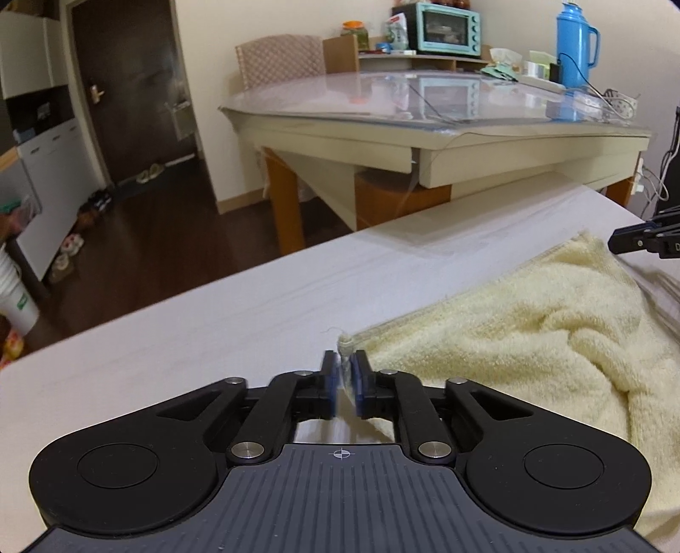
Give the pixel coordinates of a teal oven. column 450, row 28
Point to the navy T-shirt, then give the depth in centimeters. I don't see any navy T-shirt in this image.
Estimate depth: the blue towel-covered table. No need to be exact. I can't tell, because I don't see any blue towel-covered table.
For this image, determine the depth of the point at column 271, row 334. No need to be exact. Its depth is about 21 centimetres.
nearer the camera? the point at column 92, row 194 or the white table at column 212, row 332 the white table at column 212, row 332
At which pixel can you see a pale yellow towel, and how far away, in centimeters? column 531, row 335, 17 centimetres
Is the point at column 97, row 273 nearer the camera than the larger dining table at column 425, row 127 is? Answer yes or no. No
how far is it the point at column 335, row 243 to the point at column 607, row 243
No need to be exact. 29 centimetres
